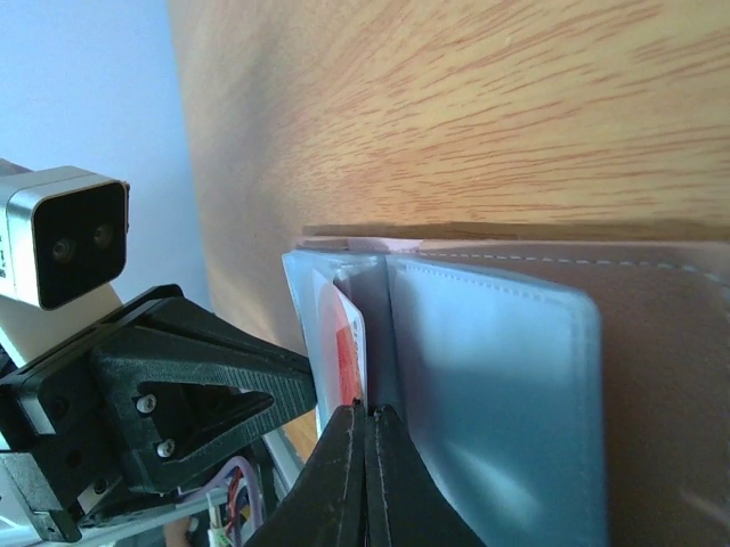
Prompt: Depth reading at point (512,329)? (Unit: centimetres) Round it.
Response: approx. 8 centimetres

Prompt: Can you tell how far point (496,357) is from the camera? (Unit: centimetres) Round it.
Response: approx. 8 centimetres

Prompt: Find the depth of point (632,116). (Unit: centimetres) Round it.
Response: approx. 5 centimetres

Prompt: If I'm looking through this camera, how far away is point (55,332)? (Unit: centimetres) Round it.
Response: approx. 17 centimetres

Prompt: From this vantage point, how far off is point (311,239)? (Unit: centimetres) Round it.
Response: approx. 18 centimetres

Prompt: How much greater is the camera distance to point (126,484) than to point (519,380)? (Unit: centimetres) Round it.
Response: approx. 10 centimetres

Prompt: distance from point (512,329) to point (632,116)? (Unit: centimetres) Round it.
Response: approx. 4 centimetres

